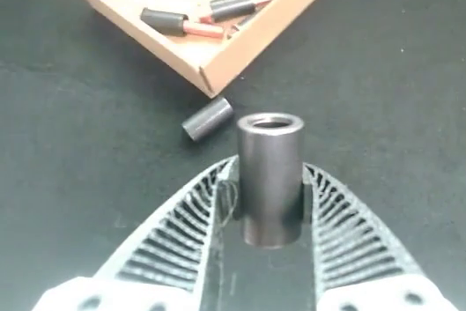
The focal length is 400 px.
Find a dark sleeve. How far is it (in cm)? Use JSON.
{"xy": [269, 154], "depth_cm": 11.0}
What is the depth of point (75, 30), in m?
0.361
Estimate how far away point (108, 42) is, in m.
0.350
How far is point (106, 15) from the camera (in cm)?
34.6
